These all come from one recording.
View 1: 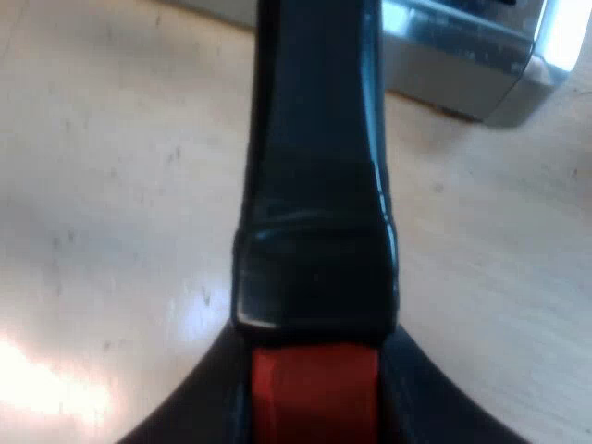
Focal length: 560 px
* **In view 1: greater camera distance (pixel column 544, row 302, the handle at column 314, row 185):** Pixel column 544, row 302.
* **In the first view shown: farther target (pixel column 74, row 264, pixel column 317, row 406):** Pixel column 74, row 264.
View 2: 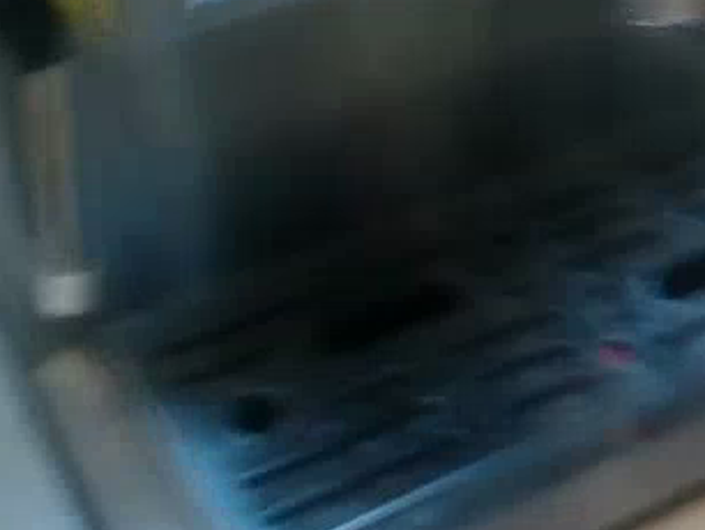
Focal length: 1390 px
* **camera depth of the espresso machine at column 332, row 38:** 0.430 m.
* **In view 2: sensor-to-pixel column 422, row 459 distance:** 0.410 m.
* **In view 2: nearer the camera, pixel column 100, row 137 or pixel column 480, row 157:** Pixel column 100, row 137.
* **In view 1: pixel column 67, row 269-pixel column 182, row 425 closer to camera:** Pixel column 182, row 425.
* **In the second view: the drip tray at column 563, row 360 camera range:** 0.439 m.
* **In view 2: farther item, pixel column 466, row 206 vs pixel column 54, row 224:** Pixel column 466, row 206.
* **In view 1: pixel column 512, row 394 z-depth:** 0.282 m.
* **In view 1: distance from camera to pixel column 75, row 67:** 0.288 m.
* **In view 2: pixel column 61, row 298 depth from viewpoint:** 0.428 m.
